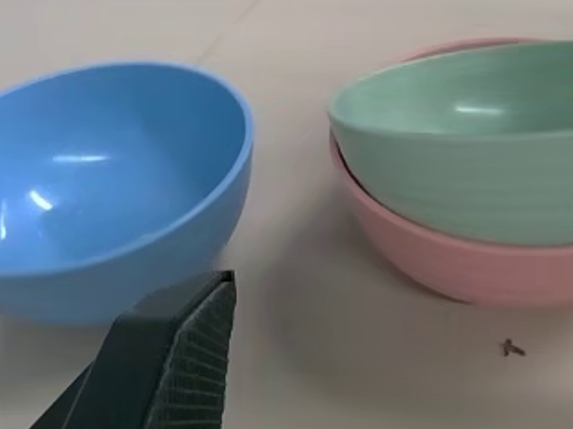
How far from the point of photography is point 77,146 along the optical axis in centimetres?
34.5

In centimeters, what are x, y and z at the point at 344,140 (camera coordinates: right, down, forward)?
(2.0, -2.5, 24.1)

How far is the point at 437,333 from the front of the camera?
255mm

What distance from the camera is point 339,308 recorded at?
27.2 centimetres

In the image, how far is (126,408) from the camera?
0.067 metres

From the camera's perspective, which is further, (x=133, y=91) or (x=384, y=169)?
(x=133, y=91)

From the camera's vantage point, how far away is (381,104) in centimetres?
30.3

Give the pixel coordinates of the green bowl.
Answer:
(537, 137)

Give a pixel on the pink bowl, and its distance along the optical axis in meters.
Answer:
[526, 268], 0.222 meters

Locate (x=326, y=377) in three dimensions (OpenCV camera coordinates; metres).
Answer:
(0.014, 0.057, 0.249)

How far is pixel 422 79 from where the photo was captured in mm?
309

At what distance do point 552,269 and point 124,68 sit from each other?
207 millimetres

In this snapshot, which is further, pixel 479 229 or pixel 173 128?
pixel 173 128

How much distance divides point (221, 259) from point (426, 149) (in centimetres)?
12.0

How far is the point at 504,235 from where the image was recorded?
21.7 centimetres

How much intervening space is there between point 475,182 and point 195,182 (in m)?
0.146

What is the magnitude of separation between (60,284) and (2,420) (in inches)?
2.31

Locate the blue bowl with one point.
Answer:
(75,186)

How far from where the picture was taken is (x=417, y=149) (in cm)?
21.2
